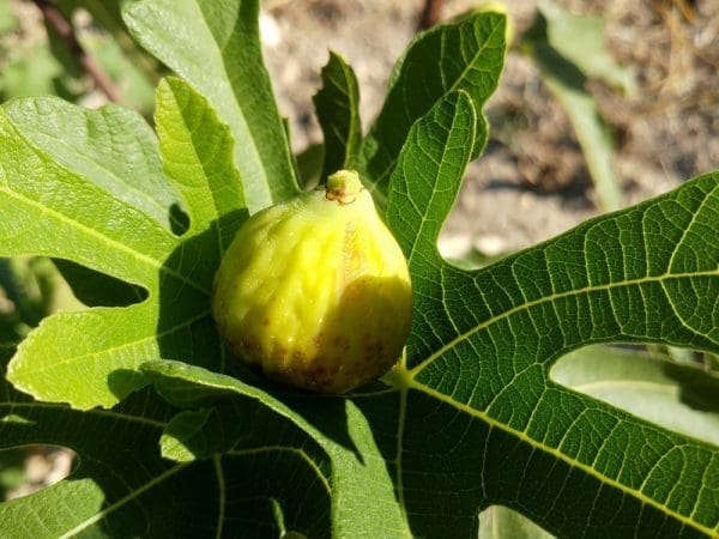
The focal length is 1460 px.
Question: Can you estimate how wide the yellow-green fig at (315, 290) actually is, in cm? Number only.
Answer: 4.6

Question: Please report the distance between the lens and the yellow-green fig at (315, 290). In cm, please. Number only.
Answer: 33.2

